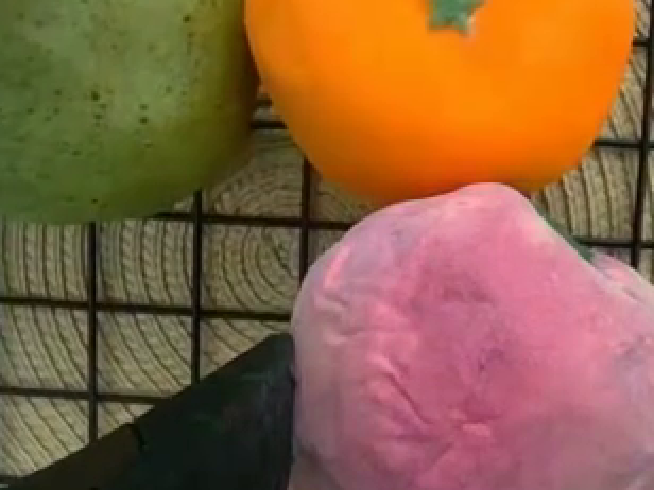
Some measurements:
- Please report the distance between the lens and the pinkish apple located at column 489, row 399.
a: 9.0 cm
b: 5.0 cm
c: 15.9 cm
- a
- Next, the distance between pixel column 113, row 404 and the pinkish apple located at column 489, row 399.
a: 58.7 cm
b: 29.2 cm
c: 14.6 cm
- c
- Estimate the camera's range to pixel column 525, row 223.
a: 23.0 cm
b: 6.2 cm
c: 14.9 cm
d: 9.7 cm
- d
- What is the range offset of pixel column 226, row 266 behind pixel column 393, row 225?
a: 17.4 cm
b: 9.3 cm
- b
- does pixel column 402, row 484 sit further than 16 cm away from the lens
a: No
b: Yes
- a
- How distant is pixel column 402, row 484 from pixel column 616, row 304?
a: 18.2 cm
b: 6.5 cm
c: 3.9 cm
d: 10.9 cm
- c
